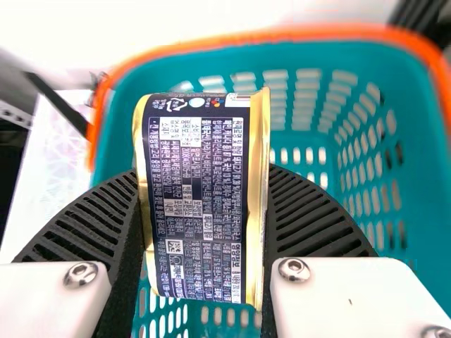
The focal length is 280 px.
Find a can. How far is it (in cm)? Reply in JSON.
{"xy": [201, 144], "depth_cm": 9.7}
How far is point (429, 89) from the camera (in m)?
0.197
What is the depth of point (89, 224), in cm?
9.1
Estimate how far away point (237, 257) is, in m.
0.106
